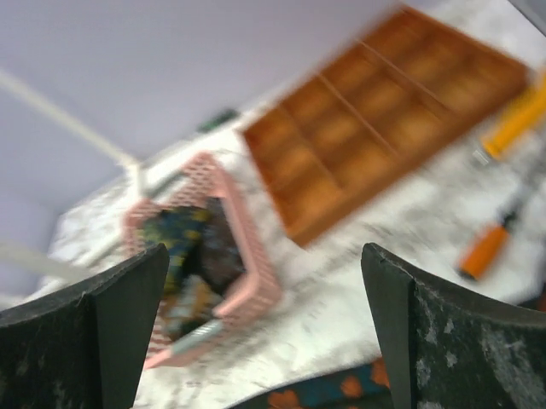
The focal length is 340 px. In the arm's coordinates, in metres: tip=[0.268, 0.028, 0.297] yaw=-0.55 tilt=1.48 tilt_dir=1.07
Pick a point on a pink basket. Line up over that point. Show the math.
Pink basket: at (254, 293)
Spot straight below the gripper: (405, 354)
Offset right in the image ≈ -0.141 m
Offset up in the image ≈ 0.071 m
Image right, in the arm's axes = (cos(yaw), sin(yaw)) = (cos(-0.55), sin(-0.55)) = (0.853, -0.523)
Image up, in the arm's axes = (-sin(yaw), cos(yaw)) = (0.523, 0.853)
Move = offset right × image right + offset up × image up = -0.141 × (0.853, -0.523) + 0.071 × (0.523, 0.853) = (-0.083, 0.134) m
Target = tip + move = (0.268, 0.028) + (-0.083, 0.134) = (0.185, 0.162) m
Distance to move = √((-0.083)² + 0.134²) = 0.158 m
Lined up before the move (within 0.02 m)? 0.158 ≥ 0.02, so no
